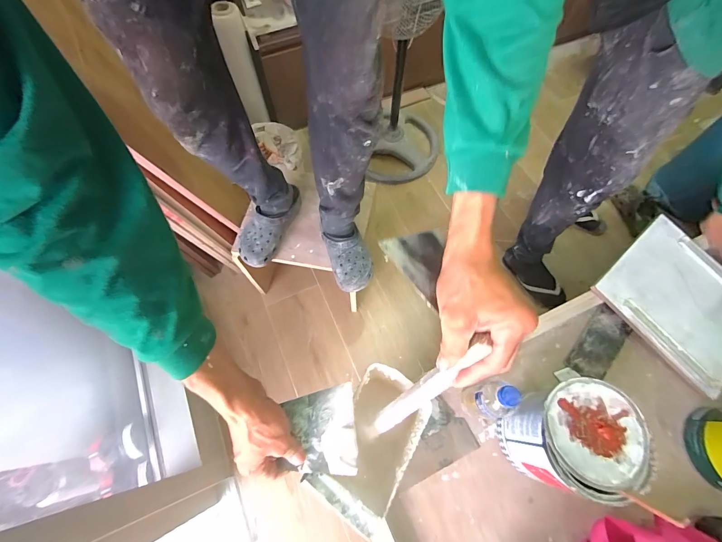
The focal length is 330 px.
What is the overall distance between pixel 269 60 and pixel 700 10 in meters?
1.176

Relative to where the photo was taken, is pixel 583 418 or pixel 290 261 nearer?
pixel 583 418

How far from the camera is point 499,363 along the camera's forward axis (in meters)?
0.269

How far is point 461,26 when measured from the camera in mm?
259

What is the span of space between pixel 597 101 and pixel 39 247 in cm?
93.9

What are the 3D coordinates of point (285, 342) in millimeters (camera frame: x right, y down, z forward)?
(-257, 241, 1105)

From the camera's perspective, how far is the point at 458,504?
25.05 inches

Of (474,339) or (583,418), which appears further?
(583,418)

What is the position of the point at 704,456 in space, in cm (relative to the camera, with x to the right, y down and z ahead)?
(66.8, 36.0, 63.7)

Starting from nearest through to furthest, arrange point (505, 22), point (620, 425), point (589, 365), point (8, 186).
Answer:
point (8, 186) → point (505, 22) → point (620, 425) → point (589, 365)

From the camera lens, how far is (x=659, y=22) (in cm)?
55.4

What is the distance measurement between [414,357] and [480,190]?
85.6cm

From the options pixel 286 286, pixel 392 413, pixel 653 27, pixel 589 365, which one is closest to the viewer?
pixel 392 413

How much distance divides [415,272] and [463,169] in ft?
0.323

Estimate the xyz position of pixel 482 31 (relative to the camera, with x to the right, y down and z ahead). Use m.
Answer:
(0.094, -0.185, 0.253)

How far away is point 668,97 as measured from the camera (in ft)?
1.957

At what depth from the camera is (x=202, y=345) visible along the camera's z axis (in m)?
0.304

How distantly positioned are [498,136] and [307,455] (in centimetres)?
40.2

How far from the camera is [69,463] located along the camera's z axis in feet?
2.641

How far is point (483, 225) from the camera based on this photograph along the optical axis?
10.99 inches

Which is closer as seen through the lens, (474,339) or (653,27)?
(474,339)

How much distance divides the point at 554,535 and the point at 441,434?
25.4cm

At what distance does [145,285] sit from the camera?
26.2cm
